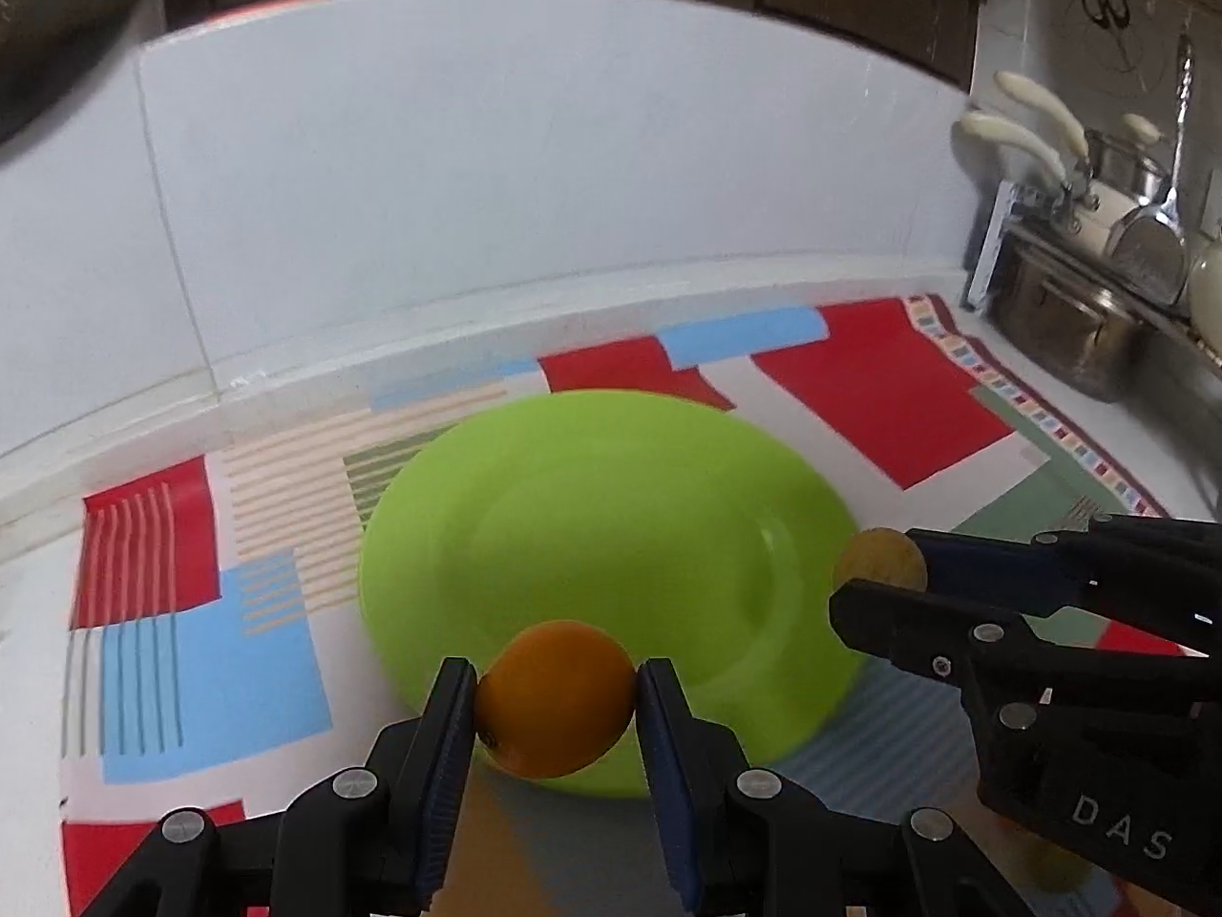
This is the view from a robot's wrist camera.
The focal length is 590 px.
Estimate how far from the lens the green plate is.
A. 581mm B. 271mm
B.
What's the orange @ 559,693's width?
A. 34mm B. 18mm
A.
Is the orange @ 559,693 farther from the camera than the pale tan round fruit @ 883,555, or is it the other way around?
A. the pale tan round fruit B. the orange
A.
